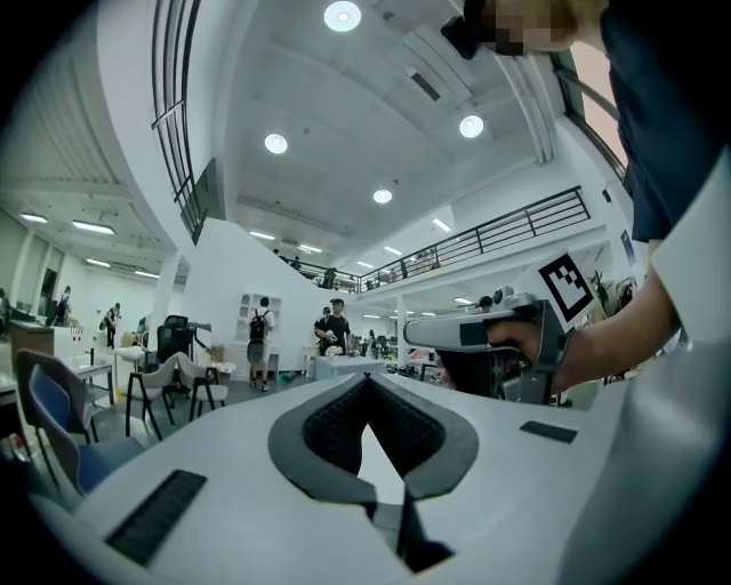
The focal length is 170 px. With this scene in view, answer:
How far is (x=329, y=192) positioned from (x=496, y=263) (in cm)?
612.4

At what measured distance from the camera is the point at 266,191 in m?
5.784

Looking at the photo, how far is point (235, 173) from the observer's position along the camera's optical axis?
4437 millimetres

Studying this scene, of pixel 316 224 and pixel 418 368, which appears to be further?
pixel 316 224

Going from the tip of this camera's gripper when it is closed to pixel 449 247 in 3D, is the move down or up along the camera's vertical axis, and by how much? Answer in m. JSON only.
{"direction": "up", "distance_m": 1.300}

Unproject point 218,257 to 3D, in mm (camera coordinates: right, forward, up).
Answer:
(-3650, 3523, 730)

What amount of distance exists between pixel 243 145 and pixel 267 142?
4.996 ft

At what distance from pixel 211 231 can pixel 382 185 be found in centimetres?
562.5

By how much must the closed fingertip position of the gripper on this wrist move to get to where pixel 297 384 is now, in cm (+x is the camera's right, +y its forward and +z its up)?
(-148.5, 322.7, -207.5)

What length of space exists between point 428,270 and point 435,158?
367.7 cm

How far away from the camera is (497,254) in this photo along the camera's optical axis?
3.589 meters

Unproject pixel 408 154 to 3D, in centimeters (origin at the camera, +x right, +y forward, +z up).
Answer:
(134.1, 456.2, 413.8)

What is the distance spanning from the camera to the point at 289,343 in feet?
13.895

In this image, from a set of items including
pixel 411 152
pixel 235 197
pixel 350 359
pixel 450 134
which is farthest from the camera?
pixel 235 197

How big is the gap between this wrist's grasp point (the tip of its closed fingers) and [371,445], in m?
0.781

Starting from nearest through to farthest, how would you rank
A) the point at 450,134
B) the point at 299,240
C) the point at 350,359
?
the point at 350,359
the point at 450,134
the point at 299,240

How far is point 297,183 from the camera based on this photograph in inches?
222.38

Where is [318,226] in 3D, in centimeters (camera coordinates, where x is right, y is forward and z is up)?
(-233.1, 812.0, 297.0)

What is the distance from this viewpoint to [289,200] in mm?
6448

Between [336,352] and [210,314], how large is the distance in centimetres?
327.9

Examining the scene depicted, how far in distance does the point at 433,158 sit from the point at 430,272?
3.701 m

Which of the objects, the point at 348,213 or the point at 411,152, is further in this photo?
the point at 348,213

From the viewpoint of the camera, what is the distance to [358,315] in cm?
897.0

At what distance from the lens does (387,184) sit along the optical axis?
18.870ft

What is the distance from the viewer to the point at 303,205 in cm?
678.4

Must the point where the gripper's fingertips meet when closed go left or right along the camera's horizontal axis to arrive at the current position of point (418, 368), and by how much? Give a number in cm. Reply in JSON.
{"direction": "right", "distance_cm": 162.2}

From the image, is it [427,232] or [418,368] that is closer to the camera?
[418,368]
